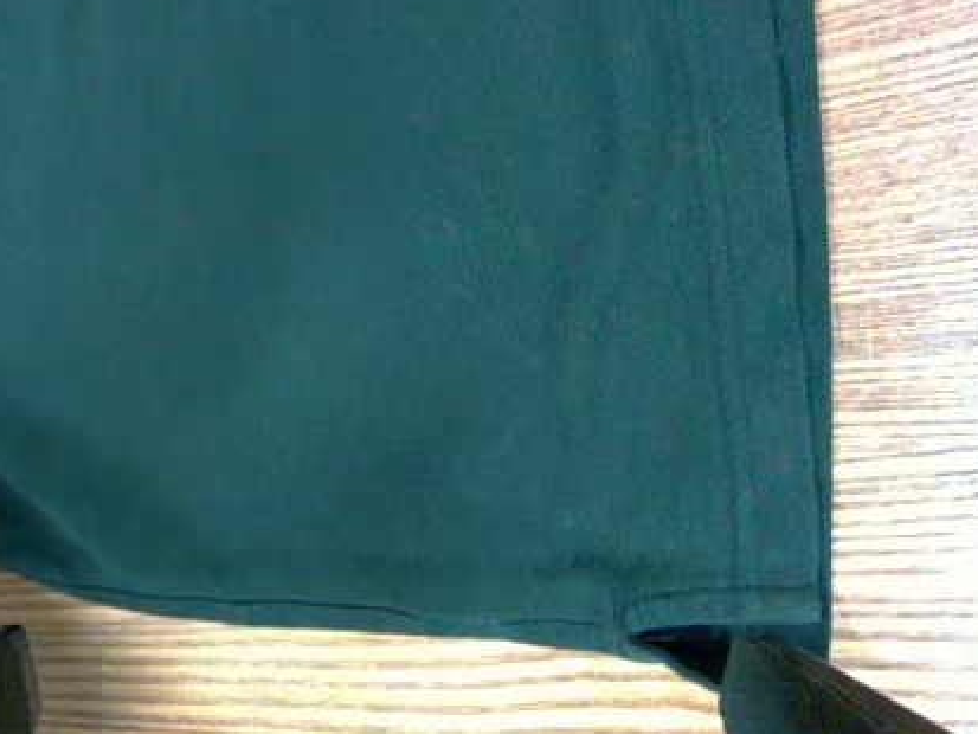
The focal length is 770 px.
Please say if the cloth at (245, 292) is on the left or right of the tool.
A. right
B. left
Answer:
B. left
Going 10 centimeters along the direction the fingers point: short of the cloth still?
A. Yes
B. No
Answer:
A. Yes
